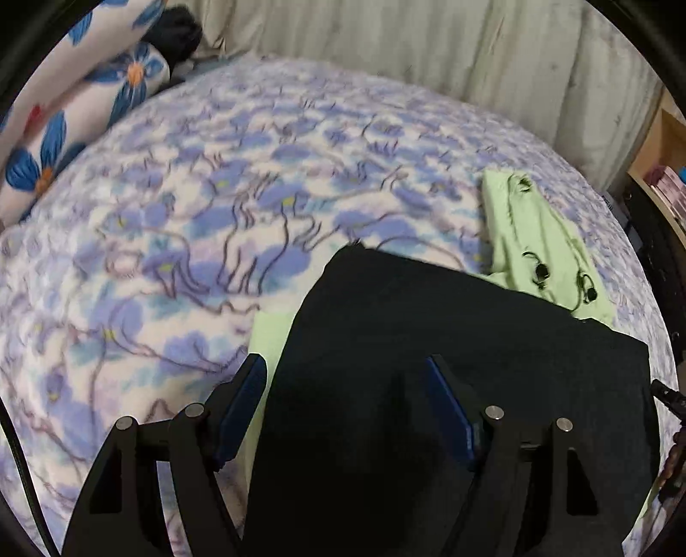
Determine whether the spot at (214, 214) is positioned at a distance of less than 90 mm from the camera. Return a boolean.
false

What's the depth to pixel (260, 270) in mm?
195

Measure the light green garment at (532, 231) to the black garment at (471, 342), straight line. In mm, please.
213

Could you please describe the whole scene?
A dark piece of fabric lies on top of a light green garment with drawstrings, on a surface covered with a purple and white floral sheet. Pillows with a blue flower print are at the upper left, a pale curtain hangs at the back, and a wooden shelf stands at the right. Black gripper fingers reach in from the bottom of the view.

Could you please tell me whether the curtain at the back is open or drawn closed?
The curtain appears to be drawn closed across the back of the scene.

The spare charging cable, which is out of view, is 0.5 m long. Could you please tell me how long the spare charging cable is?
It is 0.5 m long.

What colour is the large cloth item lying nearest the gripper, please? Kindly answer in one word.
Black

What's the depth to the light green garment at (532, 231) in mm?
266

